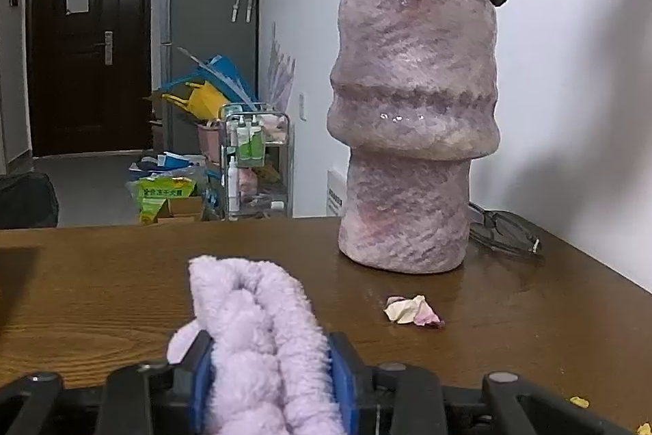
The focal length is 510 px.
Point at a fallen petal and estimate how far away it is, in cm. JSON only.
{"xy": [412, 311], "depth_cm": 30.4}
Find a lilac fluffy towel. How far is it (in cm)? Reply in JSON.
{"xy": [258, 332], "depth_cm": 12.5}
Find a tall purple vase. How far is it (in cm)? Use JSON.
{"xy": [412, 133], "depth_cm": 32.7}
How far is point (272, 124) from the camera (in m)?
1.85
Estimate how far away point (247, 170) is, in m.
1.93
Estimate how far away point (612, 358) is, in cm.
25.2
